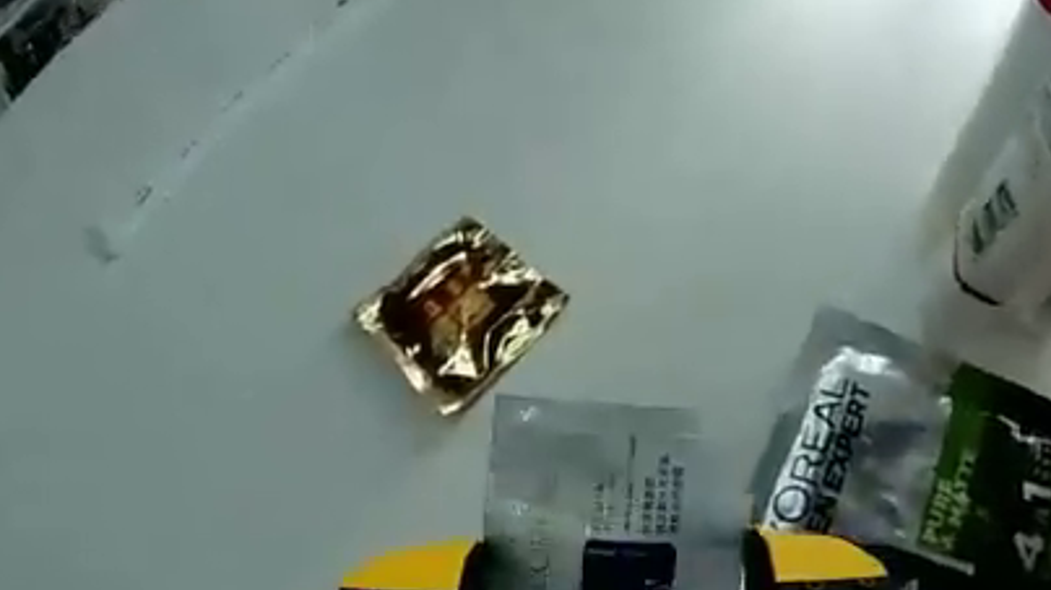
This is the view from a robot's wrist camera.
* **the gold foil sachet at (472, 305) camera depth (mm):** 208
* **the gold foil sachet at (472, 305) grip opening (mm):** 64
